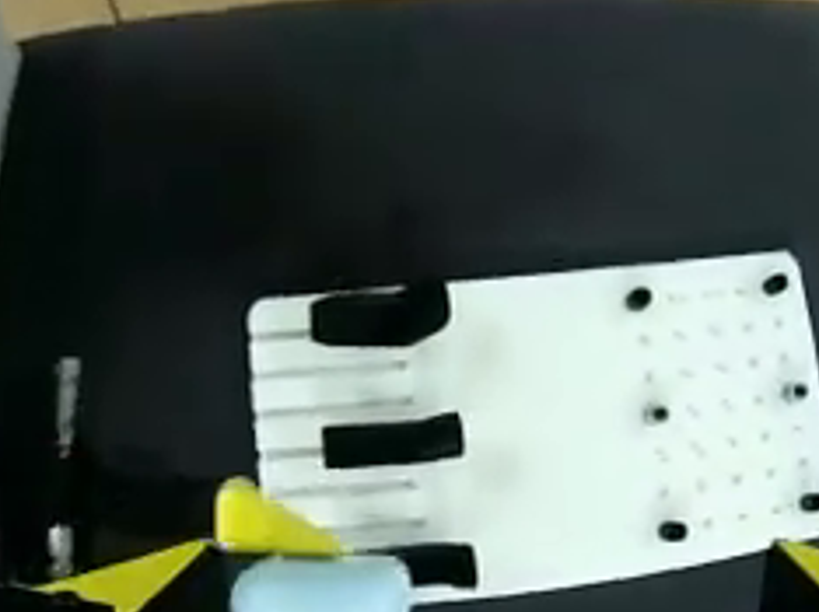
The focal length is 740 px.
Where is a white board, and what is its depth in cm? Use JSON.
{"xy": [621, 414], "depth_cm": 36.7}
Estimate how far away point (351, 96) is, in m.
0.41
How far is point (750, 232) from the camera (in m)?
0.41
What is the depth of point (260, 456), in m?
0.34
